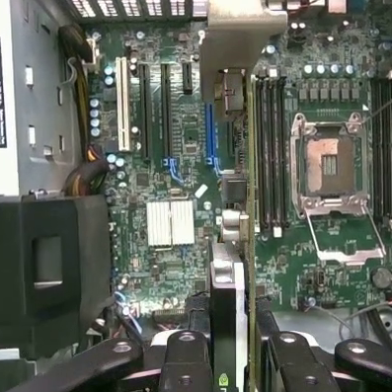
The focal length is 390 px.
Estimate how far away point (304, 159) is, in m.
0.380
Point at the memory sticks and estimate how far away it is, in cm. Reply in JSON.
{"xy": [268, 148], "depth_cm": 37.6}
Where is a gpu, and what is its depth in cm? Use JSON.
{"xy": [228, 311], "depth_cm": 12.9}
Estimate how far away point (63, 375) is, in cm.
8.6
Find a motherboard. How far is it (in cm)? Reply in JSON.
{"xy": [179, 178], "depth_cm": 37.5}
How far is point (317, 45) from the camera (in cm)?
37.9
